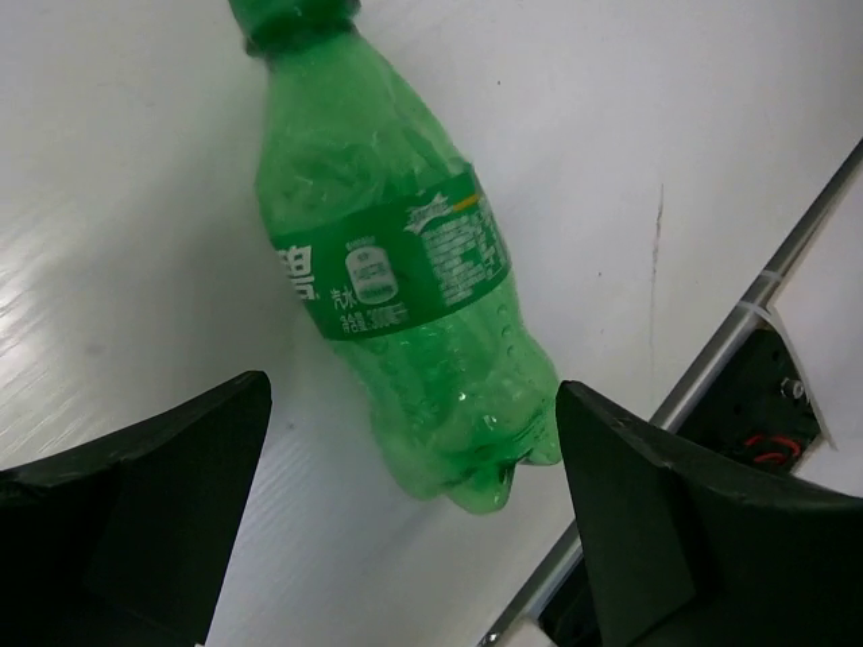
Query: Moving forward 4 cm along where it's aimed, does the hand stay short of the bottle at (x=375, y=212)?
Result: No
